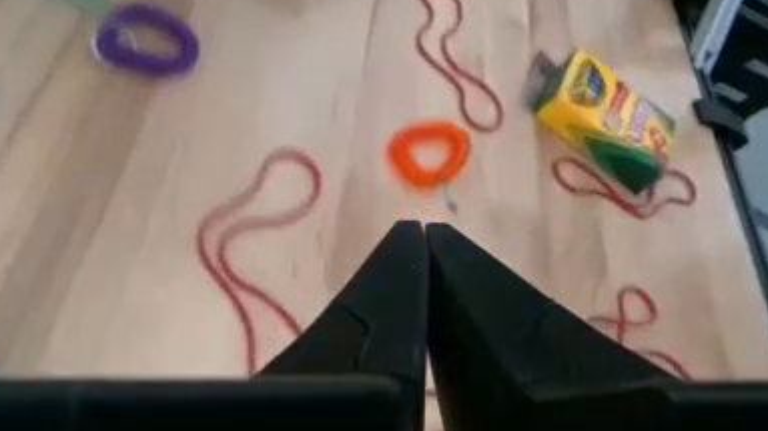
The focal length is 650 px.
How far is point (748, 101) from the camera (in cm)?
76.8
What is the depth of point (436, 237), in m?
0.099
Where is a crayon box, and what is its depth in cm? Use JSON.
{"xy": [586, 105], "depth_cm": 46.2}
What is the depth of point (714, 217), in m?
0.501
